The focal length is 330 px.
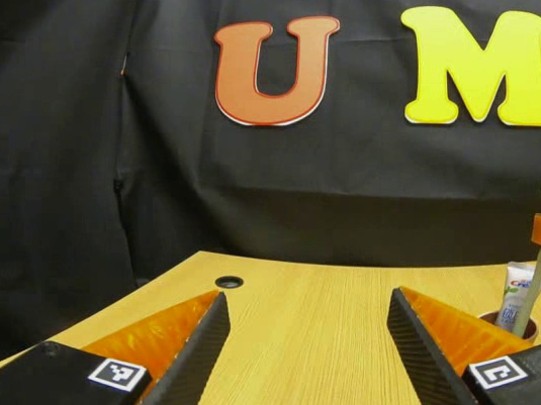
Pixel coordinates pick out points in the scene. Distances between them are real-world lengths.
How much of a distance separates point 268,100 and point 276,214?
0.284 m

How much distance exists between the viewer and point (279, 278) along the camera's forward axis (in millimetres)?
572

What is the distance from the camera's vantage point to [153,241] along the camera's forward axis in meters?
0.800

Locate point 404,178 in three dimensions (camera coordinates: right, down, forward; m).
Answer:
(0.265, -0.051, 0.598)

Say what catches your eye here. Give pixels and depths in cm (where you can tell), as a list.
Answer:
- black cloth wall [74, 126]: 62.8 cm
- toothpaste [517, 293]
- toothbrush [539, 258]

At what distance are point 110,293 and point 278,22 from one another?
0.871 metres

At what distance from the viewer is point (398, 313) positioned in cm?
12.9

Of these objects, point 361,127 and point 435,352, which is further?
point 361,127

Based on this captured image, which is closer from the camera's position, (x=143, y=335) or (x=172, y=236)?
(x=143, y=335)

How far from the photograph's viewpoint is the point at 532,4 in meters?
0.427

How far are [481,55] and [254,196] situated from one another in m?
0.614

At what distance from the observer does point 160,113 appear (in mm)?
705

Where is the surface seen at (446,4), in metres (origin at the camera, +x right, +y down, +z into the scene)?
(0.380, -0.494, 0.509)

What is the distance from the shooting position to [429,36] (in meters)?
0.537

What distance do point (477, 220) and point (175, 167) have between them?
2.232ft

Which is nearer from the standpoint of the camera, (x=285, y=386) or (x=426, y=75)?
(x=285, y=386)

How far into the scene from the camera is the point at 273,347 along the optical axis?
36.0 centimetres

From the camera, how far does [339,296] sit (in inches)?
19.45
